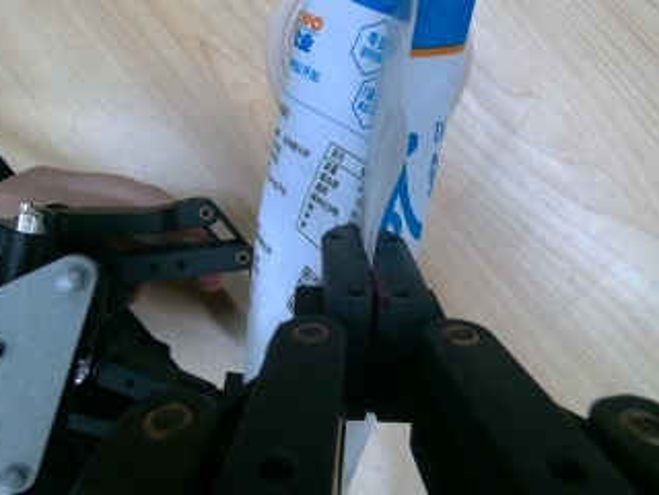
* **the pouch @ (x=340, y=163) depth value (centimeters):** 13
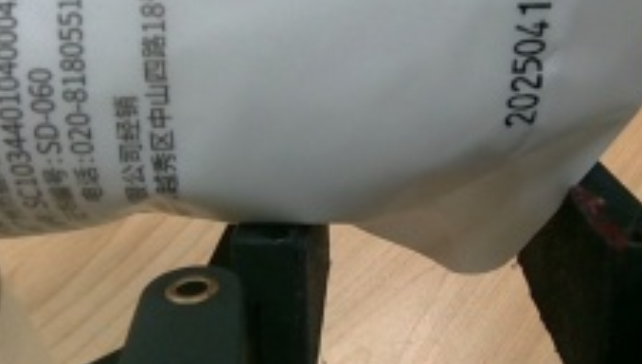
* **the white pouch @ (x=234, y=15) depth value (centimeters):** 6
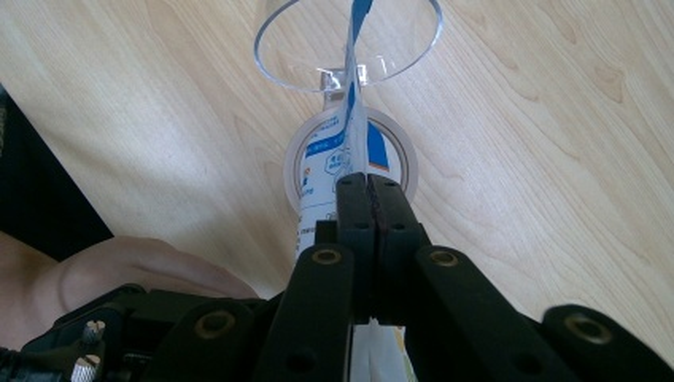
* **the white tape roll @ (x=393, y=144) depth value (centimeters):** 20
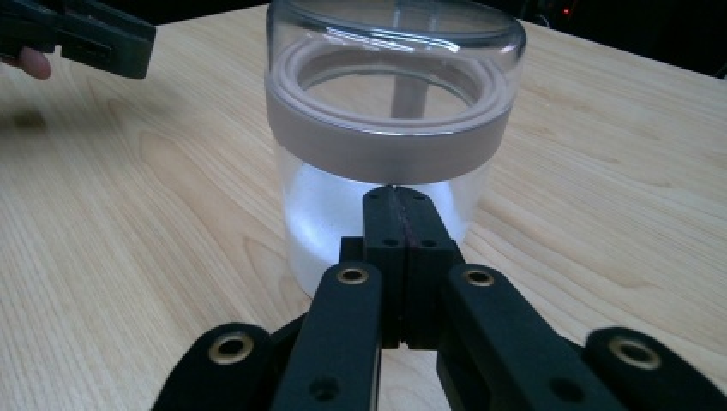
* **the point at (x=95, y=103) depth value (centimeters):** 27
